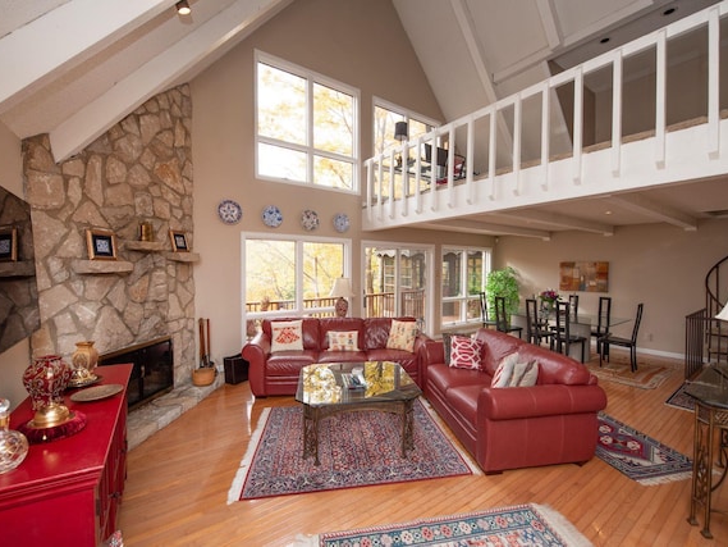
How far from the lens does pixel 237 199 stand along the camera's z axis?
4.88m

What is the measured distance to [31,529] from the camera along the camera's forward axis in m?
1.26

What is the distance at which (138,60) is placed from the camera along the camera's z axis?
2.88 meters

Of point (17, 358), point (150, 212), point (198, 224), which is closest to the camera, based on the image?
point (17, 358)

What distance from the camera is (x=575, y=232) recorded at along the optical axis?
6.85 meters

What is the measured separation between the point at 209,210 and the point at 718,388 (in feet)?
17.5

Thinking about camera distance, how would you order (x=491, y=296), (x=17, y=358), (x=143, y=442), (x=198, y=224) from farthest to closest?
1. (x=491, y=296)
2. (x=198, y=224)
3. (x=143, y=442)
4. (x=17, y=358)

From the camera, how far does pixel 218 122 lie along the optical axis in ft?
15.4

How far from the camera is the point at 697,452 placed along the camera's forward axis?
195 cm

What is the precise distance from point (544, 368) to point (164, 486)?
3115 mm

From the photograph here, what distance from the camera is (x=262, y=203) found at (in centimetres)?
511

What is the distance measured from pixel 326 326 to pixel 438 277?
11.4 feet

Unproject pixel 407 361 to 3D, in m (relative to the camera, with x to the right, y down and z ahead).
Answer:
(0.55, 1.10, 4.11)

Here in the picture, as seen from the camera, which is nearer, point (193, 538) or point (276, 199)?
point (193, 538)

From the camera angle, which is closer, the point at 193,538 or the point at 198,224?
the point at 193,538

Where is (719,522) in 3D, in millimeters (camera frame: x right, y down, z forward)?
(2219, 1545, 1997)

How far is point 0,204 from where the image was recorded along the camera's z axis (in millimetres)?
1770

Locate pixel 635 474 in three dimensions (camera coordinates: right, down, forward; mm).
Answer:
(2065, 1524, 2456)

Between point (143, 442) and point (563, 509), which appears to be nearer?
point (563, 509)

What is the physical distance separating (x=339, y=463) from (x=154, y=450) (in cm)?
162

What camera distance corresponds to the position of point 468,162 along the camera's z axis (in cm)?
399

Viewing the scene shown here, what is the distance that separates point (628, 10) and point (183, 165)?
6.34m

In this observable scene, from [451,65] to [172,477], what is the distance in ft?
24.9
